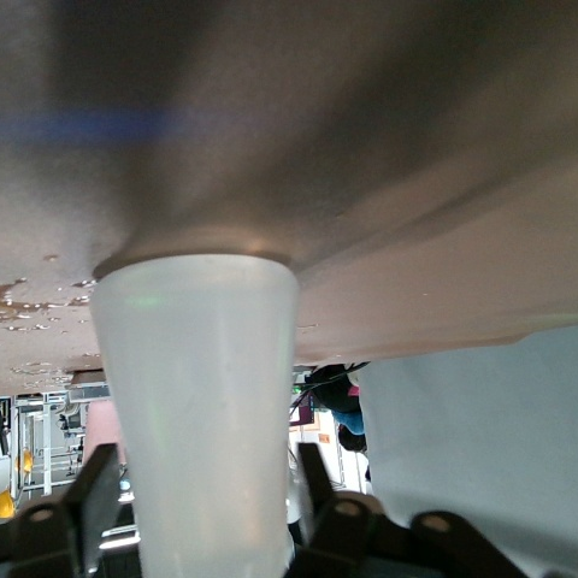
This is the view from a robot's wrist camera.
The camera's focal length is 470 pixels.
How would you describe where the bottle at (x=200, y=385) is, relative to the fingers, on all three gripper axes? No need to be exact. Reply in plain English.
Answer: 0 cm left, 4 cm up and 3 cm back in the gripper frame.
